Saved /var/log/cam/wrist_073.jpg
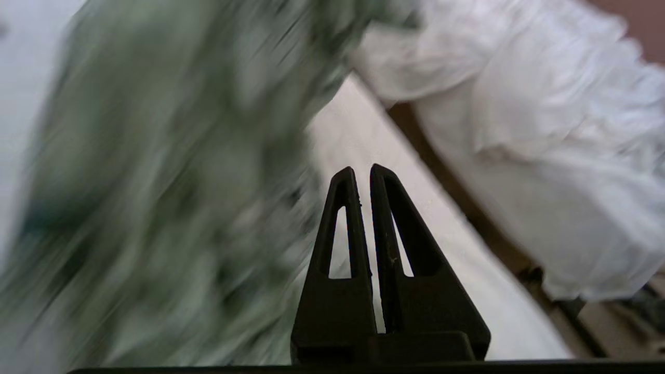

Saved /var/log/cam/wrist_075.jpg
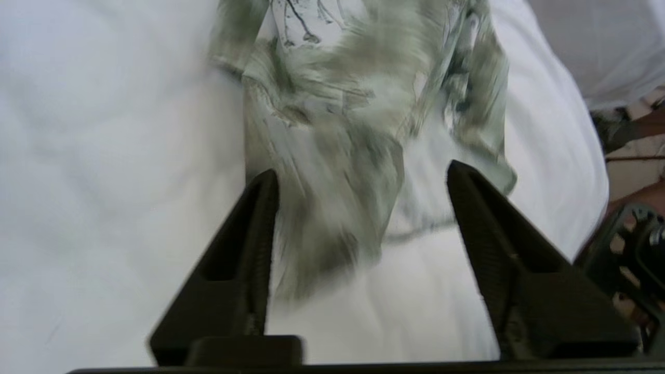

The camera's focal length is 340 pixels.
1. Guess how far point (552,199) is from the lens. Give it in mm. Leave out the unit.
408
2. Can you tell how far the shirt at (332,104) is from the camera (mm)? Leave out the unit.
203
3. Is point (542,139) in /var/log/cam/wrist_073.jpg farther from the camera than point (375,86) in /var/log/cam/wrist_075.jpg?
Yep
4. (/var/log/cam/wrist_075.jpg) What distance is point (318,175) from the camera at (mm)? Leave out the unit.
213
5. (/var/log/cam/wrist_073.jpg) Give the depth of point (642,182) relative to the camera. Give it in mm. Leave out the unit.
801
